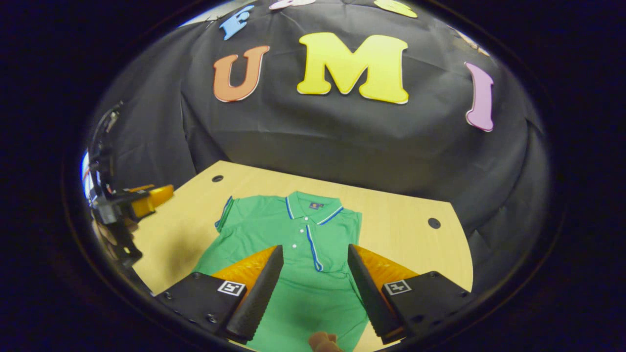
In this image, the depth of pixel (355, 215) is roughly forty-five centimetres.
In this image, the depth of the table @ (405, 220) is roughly forty-three centimetres.
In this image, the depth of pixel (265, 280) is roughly eight centimetres.
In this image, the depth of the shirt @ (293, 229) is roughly forty centimetres.
